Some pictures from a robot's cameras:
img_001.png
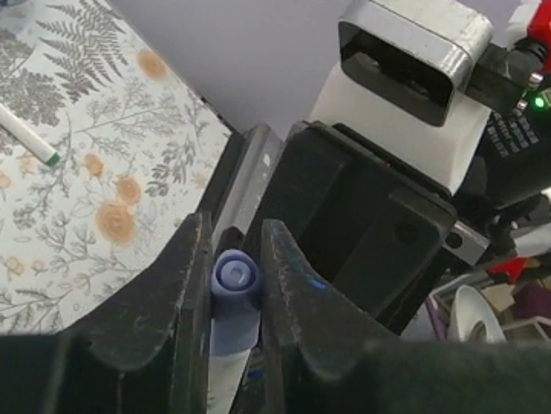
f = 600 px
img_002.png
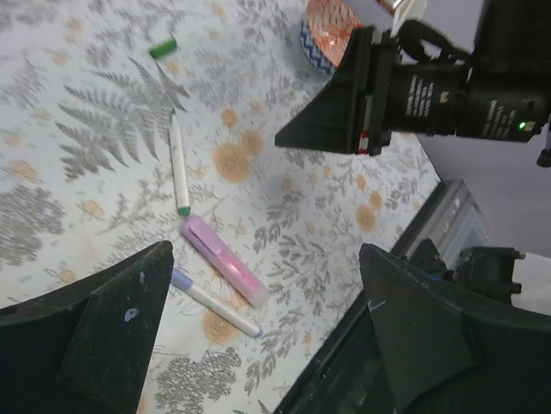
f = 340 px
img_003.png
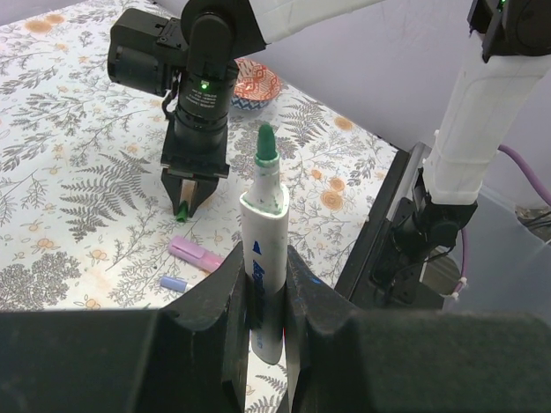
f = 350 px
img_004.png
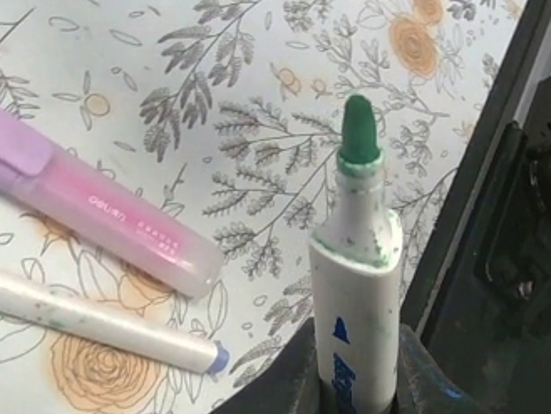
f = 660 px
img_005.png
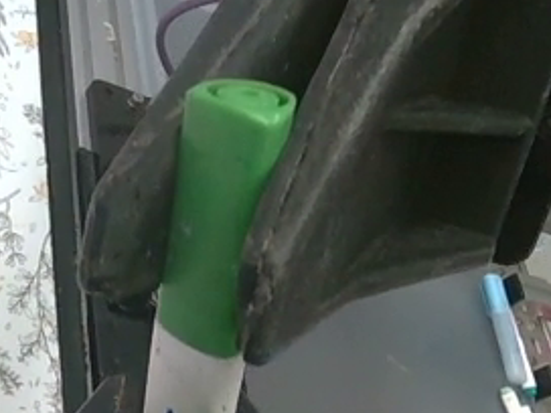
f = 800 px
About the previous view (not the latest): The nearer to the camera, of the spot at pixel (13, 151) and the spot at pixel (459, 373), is the spot at pixel (13, 151).
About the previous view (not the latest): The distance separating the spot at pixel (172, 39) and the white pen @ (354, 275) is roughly 23.4 cm.
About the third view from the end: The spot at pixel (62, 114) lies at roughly 51.0 cm from the camera.
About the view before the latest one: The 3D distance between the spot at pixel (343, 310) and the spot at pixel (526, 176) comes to 36.1 cm.
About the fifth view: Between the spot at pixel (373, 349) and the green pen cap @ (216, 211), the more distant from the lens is the spot at pixel (373, 349).
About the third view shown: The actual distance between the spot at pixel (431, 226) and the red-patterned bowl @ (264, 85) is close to 38.9 cm.
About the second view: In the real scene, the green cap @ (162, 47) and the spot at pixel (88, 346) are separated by 35.0 cm, point to point.
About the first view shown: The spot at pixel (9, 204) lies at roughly 44.1 cm from the camera.
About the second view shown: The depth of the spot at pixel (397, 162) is 56.5 cm.
